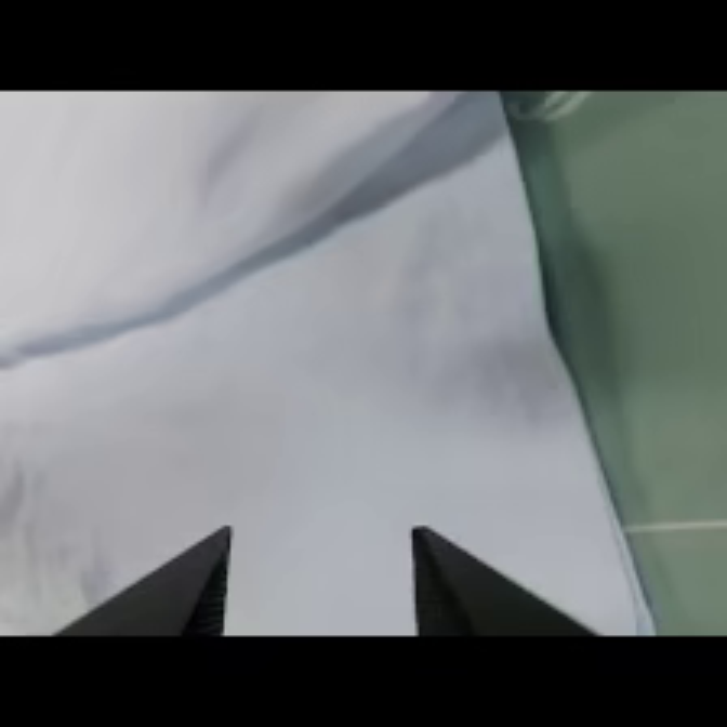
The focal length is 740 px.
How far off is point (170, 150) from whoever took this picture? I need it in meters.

0.276 m

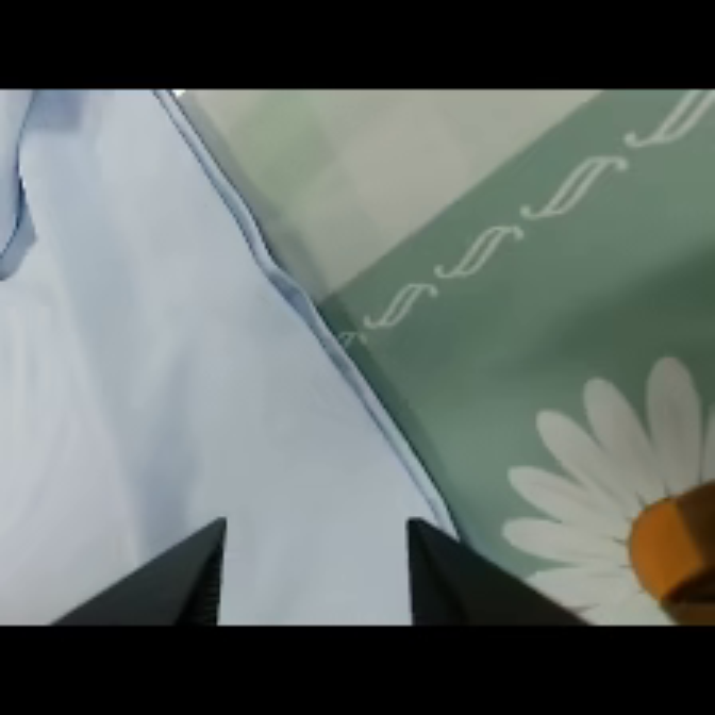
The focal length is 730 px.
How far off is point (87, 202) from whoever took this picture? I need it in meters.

0.351 m

